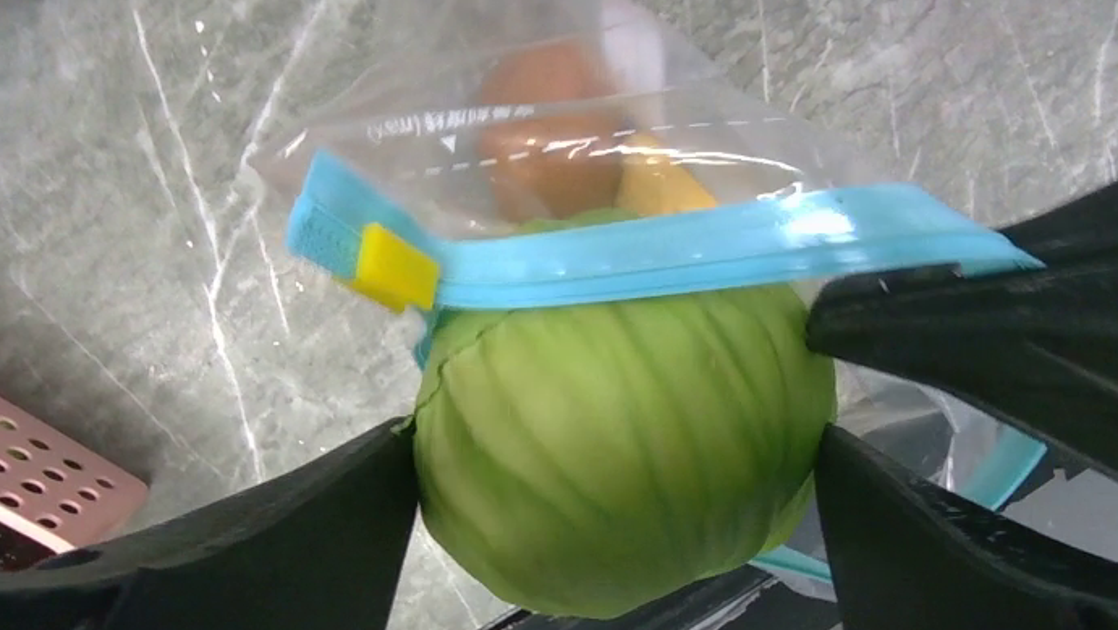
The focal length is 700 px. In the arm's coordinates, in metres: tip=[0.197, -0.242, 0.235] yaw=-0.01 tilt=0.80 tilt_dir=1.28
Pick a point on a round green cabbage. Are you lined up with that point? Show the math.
Round green cabbage: at (623, 418)
Where the gripper would land if lowered vertically: (620, 436)
Error right in the image ≈ -0.008 m
Error up in the image ≈ 0.012 m
Image right, in the arm's axes = (cos(yaw), sin(yaw)) = (cos(-0.01), sin(-0.01)) = (1.000, -0.010)
Image up, in the arm's axes = (-sin(yaw), cos(yaw)) = (0.010, 1.000)
Move = error right · image right + error up · image up = -0.008 · (1.000, -0.010) + 0.012 · (0.010, 1.000) = (-0.008, 0.012) m
Target = tip + move = (0.197, -0.242) + (-0.008, 0.012) = (0.189, -0.230) m
Length of the move = √((-0.008)² + 0.012²) = 0.014 m
Lined up (within 0.02 m)? 0.014 < 0.02, so yes
